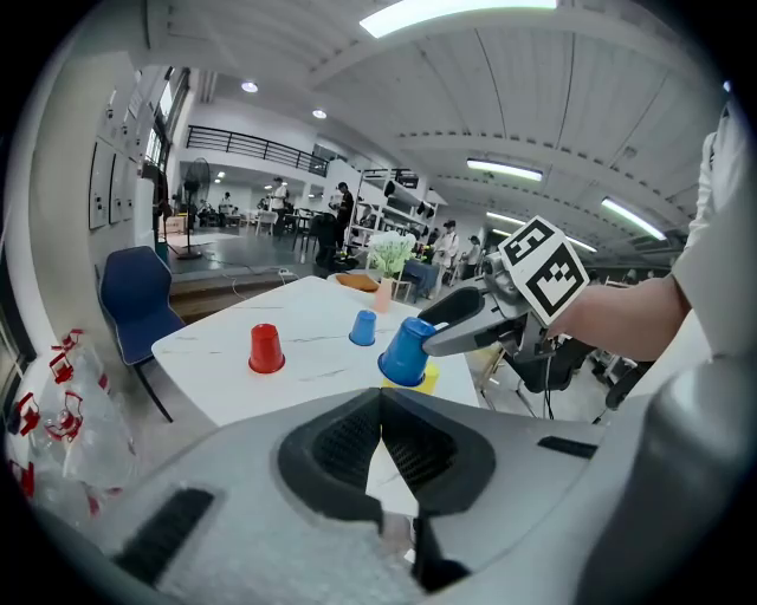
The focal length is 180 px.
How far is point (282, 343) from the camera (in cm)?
38.3
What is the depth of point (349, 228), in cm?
293.7
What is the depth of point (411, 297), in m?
3.19
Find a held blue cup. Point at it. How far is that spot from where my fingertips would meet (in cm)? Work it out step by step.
Where the fingertips would meet: pixel (390, 382), depth ≈ 11.0 cm
Held blue cup: pixel (406, 352), depth ≈ 21.7 cm
Ahead = object depth - fingertip depth = 21.7 - 11.0 = 10.7 cm
Right of the fingertips ≈ 2.7 cm
Down from the fingertips ≈ 1.2 cm
Straight-line distance = sqrt(ahead^2 + right^2 + down^2) = sqrt(10.7^2 + 2.7^2 + 1.2^2) = 11.1 cm
